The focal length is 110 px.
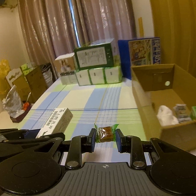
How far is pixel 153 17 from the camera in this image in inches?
21.26

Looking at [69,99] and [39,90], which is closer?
[69,99]

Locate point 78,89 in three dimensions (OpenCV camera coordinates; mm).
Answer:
(-112, -52, 650)

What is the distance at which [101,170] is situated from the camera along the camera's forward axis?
0.051 m

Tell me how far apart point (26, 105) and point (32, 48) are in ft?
3.890

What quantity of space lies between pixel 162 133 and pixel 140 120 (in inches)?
7.64

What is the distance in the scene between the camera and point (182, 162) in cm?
4.5

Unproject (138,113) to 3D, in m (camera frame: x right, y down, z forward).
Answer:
(0.150, 0.054, 0.396)

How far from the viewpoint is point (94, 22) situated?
1303 mm

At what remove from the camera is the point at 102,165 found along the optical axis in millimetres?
55

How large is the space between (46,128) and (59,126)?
25mm

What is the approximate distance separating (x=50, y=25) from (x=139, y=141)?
1885mm

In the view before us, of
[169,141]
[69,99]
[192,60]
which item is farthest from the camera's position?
[192,60]

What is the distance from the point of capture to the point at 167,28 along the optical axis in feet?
1.819

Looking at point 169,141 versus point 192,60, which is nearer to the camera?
point 169,141

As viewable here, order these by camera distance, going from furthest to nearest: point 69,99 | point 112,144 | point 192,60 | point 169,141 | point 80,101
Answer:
point 192,60 → point 69,99 → point 80,101 → point 112,144 → point 169,141

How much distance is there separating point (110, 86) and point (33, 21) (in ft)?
6.057

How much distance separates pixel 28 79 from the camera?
3.748 feet

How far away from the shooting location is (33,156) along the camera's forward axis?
0.185 ft

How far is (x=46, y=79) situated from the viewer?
5.127 ft

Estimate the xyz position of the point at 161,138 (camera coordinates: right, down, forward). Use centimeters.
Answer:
(12.0, 7.5, 17.9)

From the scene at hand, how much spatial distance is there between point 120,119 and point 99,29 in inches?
55.08
